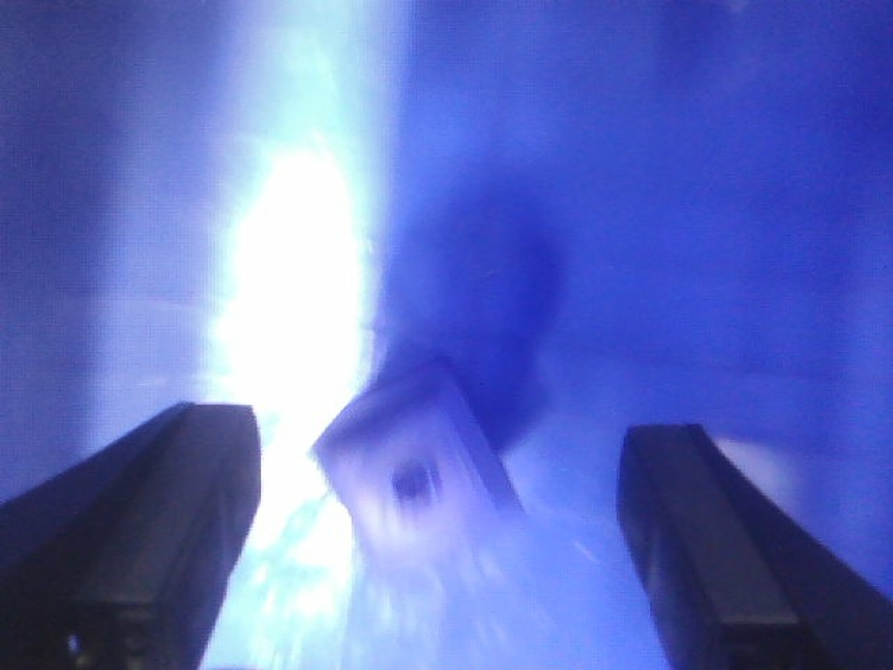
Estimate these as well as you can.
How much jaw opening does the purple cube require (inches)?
approximately 1.5 inches

